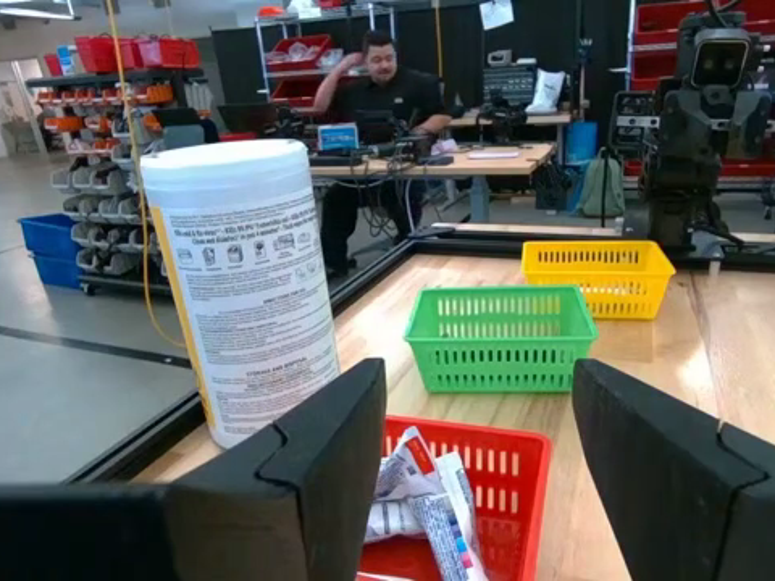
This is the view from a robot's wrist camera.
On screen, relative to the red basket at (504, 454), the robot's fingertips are higher.
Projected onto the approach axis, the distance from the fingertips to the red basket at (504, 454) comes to 6.1 inches.
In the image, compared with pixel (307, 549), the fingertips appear higher.
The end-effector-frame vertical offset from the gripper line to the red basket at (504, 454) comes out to 5.3 inches down.
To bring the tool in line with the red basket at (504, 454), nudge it right.
